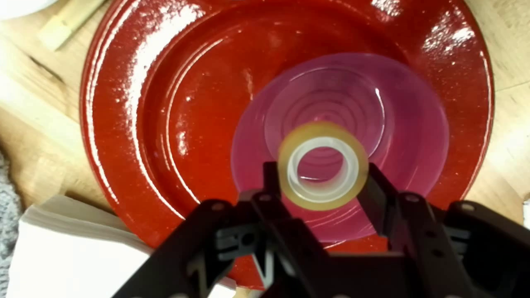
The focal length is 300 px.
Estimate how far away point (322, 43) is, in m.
0.179
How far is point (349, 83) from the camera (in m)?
0.187
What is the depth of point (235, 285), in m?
0.249
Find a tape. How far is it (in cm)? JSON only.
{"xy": [317, 195], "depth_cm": 16.3}
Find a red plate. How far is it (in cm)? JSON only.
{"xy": [186, 55], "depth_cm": 18.5}
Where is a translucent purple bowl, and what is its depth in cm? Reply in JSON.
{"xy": [356, 90], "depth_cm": 18.9}
